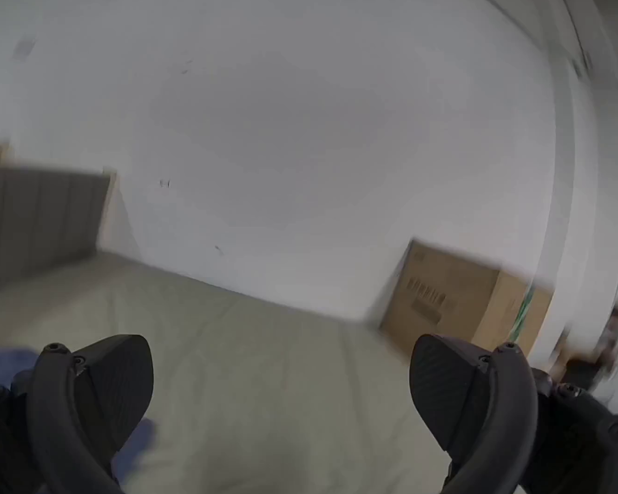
[request] How far does the point at 370,79 lie from the point of view of this shot? Round it. Write numbers in words.
[reply] one hundred fourteen centimetres
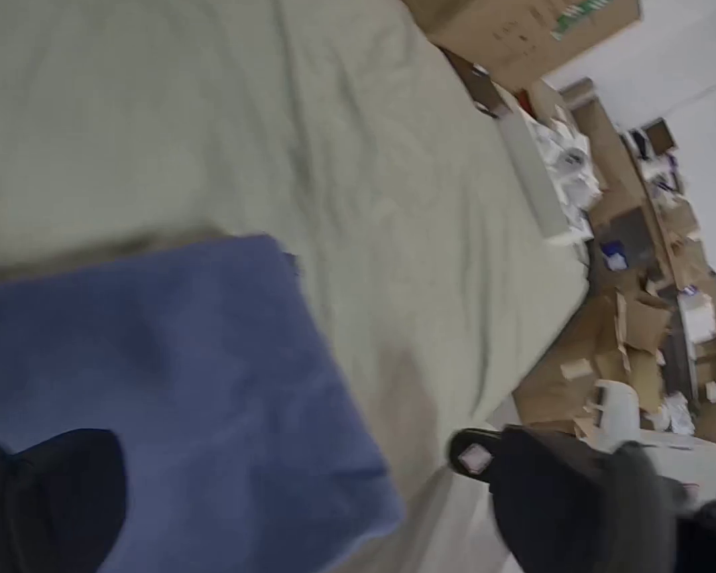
[request] How far does the point at 78,400 lie from the point of view of this shot? Round it. Write numbers in words.
[reply] thirteen centimetres
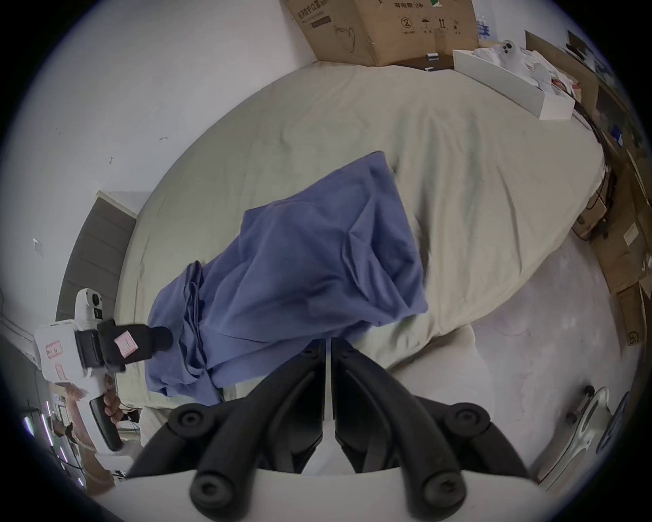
[request] How far does the point at 434,128 lie from the point of view of this shot? Round it. Write numbers in words.
[reply] twenty centimetres
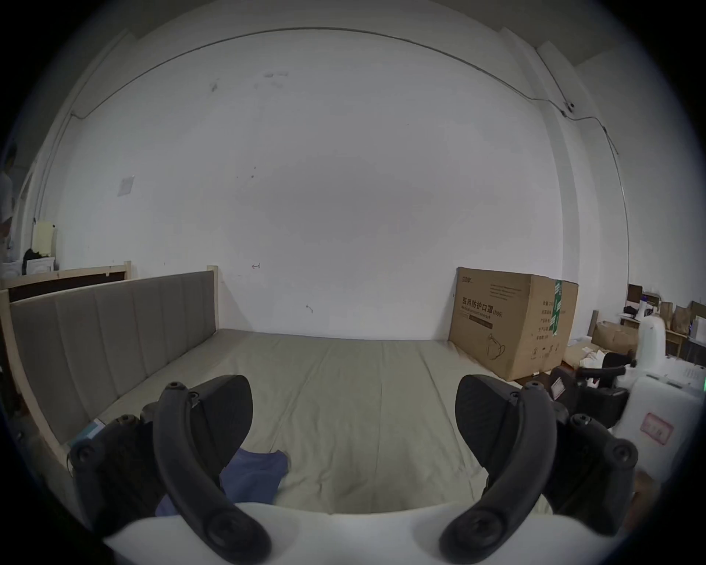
[request] How far does the point at 257,237 lie from the point of view of this shot? Round it. Write numbers in words.
[reply] one hundred eleven centimetres
